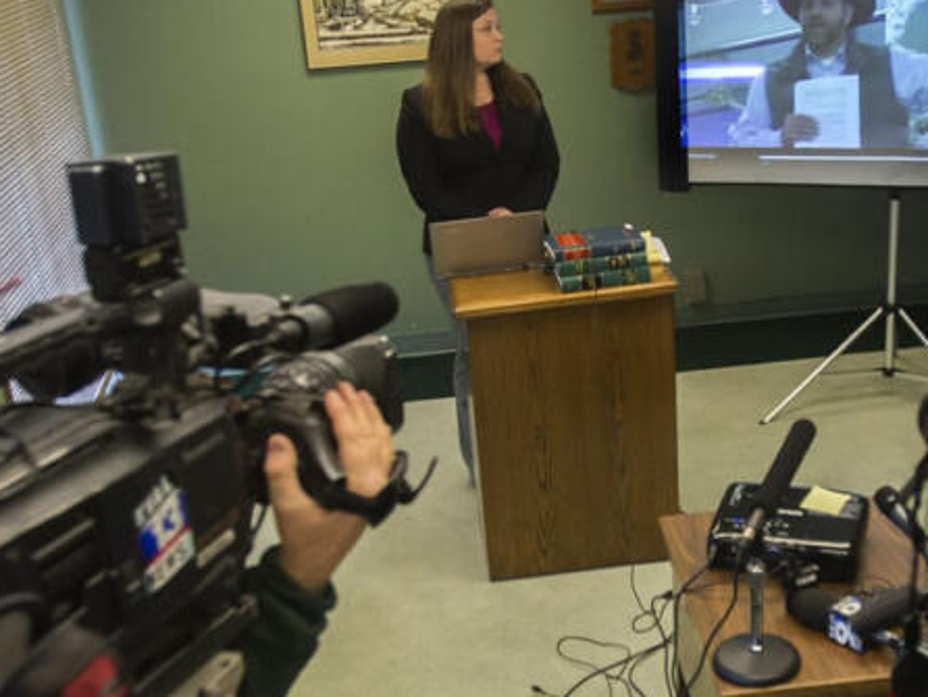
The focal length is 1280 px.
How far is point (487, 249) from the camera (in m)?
3.68
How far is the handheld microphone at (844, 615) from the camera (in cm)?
210.4
